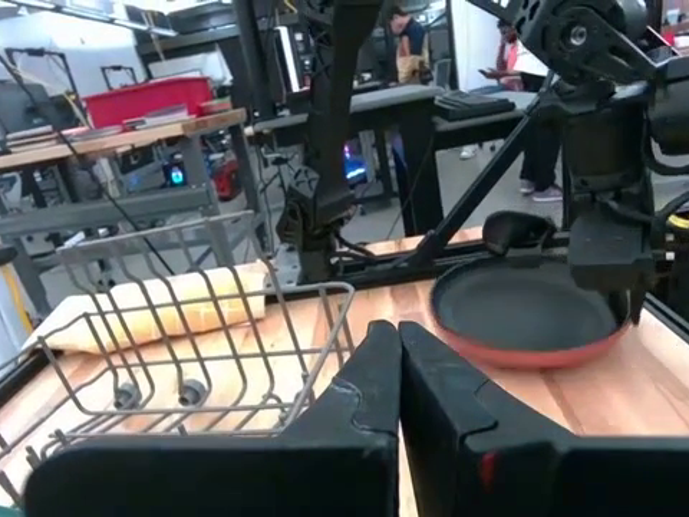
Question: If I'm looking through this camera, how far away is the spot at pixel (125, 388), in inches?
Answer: 20.0 in.

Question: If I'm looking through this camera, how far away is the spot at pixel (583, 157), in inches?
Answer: 13.8 in.

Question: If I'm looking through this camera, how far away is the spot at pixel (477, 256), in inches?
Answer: 23.6 in.

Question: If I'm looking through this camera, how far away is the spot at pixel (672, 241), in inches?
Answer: 14.1 in.

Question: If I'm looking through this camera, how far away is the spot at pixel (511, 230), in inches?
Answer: 22.1 in.

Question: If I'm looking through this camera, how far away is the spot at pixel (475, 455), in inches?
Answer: 2.3 in.

